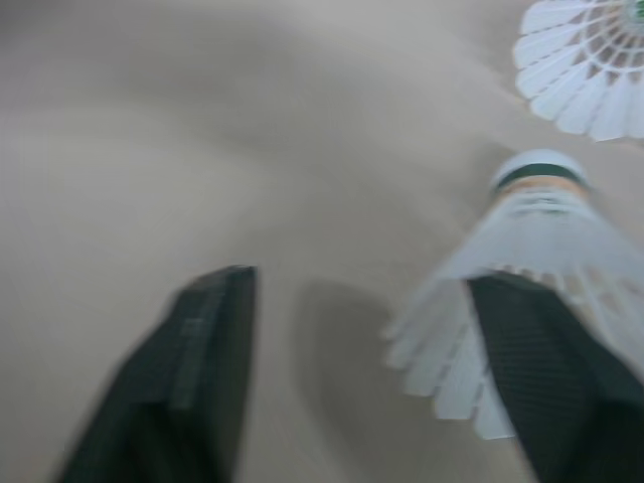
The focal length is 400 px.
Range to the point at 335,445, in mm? It's roughly 89 mm from the lens.
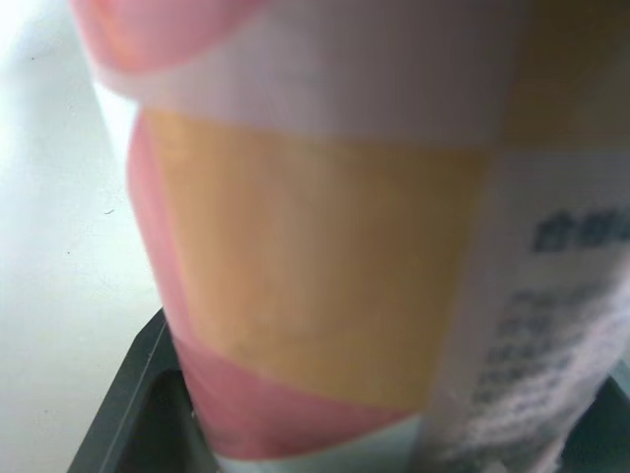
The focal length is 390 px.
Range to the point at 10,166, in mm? It's roughly 134 mm from the lens.
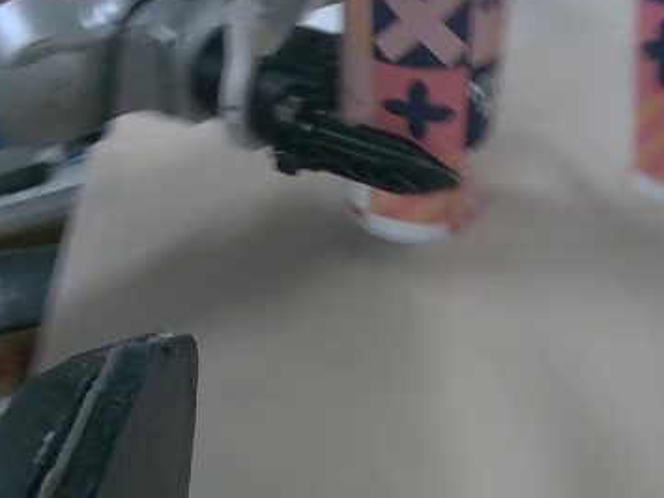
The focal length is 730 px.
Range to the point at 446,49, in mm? It's roughly 301 mm from the lens.
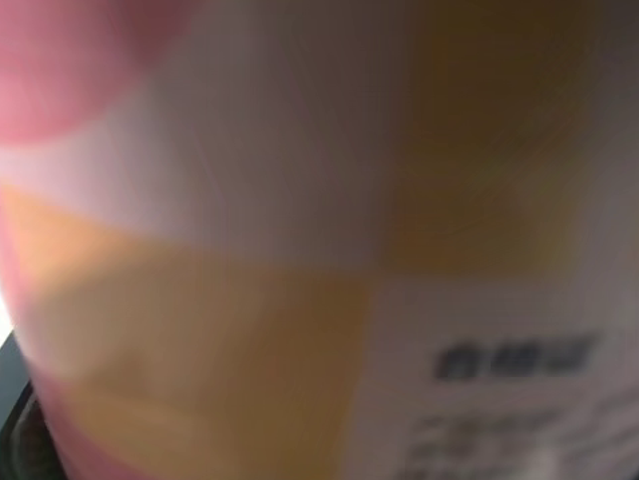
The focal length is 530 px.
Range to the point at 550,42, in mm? It's roughly 46 mm from the lens.
